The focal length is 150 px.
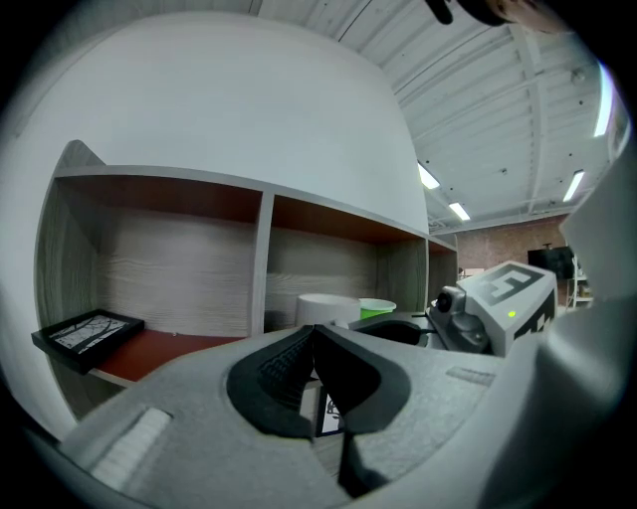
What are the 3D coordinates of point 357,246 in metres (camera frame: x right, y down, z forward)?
(0.099, -0.018, 0.359)

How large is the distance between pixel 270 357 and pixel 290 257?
0.224 metres

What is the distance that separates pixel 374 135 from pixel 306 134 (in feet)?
0.998

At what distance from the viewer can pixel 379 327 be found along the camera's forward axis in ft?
0.442

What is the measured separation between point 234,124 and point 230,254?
28.4cm

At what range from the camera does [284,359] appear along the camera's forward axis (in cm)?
7.0

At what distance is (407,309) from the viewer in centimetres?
29.1

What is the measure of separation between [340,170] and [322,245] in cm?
20.6

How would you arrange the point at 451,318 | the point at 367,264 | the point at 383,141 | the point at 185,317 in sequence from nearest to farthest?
the point at 451,318 → the point at 185,317 → the point at 367,264 → the point at 383,141

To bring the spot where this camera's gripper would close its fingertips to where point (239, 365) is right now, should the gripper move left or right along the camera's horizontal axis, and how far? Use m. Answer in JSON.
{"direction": "left", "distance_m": 0.043}

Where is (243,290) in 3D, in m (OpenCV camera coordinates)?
(-0.126, 0.064, 0.237)

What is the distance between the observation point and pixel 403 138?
567mm

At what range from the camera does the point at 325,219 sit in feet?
0.701

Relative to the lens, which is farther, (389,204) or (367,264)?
(389,204)

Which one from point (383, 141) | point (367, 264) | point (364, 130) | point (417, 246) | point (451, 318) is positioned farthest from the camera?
point (383, 141)

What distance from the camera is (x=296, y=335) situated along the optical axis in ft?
0.307

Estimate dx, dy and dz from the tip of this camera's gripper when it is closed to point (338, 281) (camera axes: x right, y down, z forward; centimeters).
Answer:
(4.0, 1.0, 21.8)

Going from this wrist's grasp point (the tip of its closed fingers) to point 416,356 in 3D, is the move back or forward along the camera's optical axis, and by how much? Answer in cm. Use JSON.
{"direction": "back", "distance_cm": 5.5}

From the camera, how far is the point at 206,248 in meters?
0.213

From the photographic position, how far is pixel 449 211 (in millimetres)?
3329

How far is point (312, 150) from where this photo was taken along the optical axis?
1.054 ft

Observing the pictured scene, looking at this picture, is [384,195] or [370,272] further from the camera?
[384,195]

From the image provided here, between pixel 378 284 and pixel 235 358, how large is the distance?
1.228 feet

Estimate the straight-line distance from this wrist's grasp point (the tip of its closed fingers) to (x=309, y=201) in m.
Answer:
0.122

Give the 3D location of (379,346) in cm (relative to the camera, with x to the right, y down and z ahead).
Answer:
(3.4, 5.1, 7.1)

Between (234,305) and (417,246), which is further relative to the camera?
(417,246)

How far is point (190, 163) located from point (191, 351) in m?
0.315
